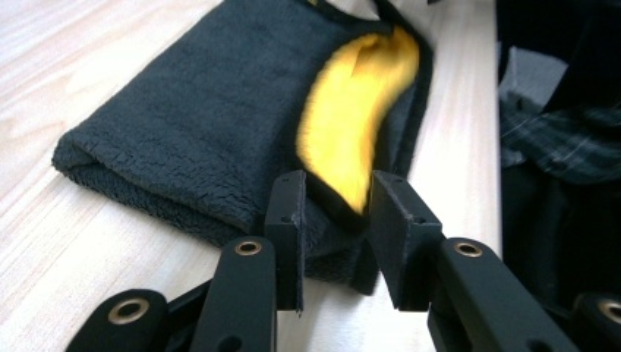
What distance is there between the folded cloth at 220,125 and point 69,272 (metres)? 0.088 metres
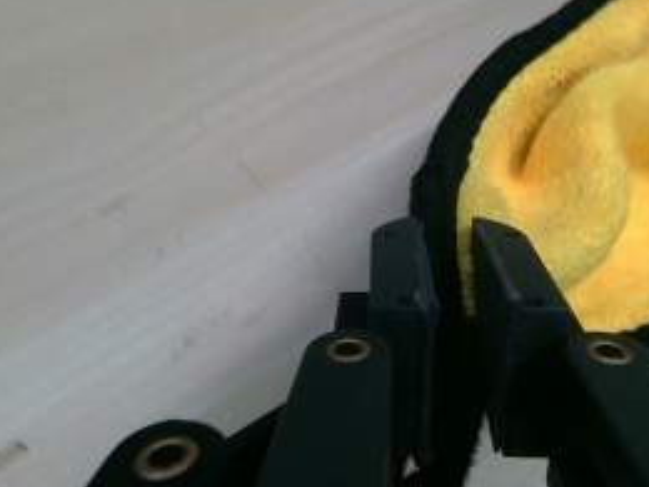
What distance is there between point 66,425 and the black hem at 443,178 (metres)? 0.121 metres
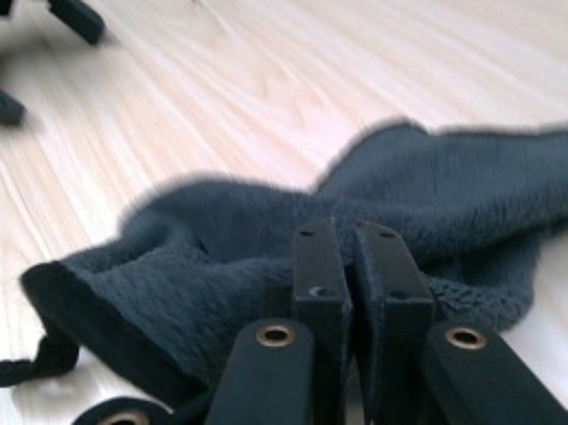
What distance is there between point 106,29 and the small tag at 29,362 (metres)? 0.281 metres
